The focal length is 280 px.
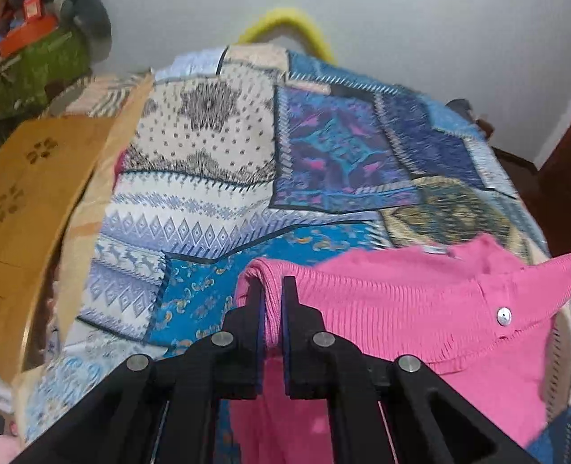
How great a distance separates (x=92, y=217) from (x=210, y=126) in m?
0.220

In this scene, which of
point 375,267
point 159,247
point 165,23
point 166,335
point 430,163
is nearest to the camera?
point 375,267

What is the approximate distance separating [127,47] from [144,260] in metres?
1.288

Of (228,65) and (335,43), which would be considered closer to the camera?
(228,65)

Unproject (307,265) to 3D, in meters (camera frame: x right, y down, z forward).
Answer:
(0.020, 0.030, 0.244)

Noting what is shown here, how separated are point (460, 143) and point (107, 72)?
154.7 centimetres

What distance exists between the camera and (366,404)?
5.4 cm

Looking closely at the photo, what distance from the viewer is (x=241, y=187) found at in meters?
0.374

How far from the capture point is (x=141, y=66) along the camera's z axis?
3.404 ft

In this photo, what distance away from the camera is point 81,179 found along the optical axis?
0.339 metres

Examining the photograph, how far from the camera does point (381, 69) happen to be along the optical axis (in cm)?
110.6

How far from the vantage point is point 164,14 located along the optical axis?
32.94 inches

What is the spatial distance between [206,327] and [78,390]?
0.146m

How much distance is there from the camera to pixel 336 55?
1.061m

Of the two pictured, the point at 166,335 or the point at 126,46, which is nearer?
the point at 166,335

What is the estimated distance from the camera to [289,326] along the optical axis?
88 millimetres

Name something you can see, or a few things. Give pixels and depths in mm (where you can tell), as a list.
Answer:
- small pink knit garment (399, 304)
- tan wooden board (5, 206)
- patchwork quilt (318, 152): 380 mm

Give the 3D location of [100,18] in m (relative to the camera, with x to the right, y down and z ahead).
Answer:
(-0.809, -0.932, 0.717)
